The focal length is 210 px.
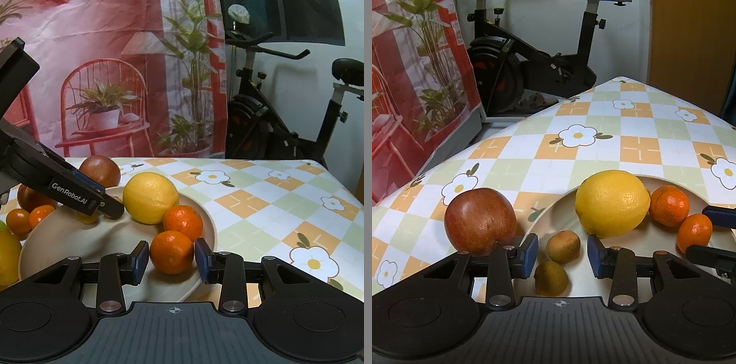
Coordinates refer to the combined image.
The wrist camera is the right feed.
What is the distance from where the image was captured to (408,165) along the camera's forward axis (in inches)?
27.72

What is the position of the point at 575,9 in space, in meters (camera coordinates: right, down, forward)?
(0.106, -0.977, 0.883)

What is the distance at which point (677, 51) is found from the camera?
1.624 ft

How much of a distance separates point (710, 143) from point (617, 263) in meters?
0.272

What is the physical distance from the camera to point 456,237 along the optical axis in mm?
154

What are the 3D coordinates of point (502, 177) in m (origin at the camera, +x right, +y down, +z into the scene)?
(-0.065, -0.006, 0.260)

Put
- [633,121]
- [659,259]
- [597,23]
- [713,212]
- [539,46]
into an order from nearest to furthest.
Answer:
[659,259] < [713,212] < [633,121] < [597,23] < [539,46]

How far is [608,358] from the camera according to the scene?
0.034 meters

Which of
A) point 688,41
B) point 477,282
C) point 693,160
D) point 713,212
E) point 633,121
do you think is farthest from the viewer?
point 688,41

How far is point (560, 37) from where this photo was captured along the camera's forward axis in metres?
1.038

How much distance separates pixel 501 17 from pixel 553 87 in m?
0.641

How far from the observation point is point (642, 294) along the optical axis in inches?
5.53

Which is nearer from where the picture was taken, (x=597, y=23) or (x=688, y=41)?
(x=688, y=41)

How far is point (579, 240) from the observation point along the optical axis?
0.544ft

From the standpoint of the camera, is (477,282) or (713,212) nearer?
(713,212)

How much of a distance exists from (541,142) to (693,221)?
0.221 metres

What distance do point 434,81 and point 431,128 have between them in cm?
21.7

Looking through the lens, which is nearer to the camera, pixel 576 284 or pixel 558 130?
pixel 576 284

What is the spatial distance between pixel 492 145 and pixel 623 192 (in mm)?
228

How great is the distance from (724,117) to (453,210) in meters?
0.887

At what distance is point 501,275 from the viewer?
7.9 centimetres

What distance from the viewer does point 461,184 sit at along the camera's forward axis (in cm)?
26.3

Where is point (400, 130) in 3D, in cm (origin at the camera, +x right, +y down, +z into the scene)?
(-59.5, -20.3, 64.0)
